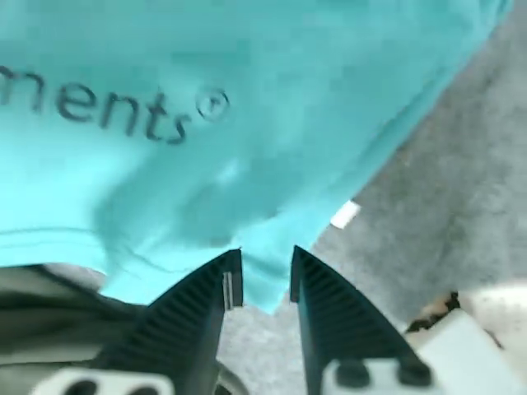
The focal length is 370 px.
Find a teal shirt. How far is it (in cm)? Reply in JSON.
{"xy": [248, 123], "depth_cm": 14.4}
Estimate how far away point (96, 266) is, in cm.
16.3
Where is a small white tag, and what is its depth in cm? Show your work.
Pixel: (346, 214)
Edges: (334, 226), (356, 203)
Size in pixels = sqrt((356 - 334)^2 + (226 - 203)^2) = 32 px
Real size ≈ 1.5 cm
Depth = focal length * real size / size in pixels = 370 * 1.5 / 32 = 17.3 cm
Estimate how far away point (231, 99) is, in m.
0.14
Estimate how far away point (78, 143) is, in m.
0.14
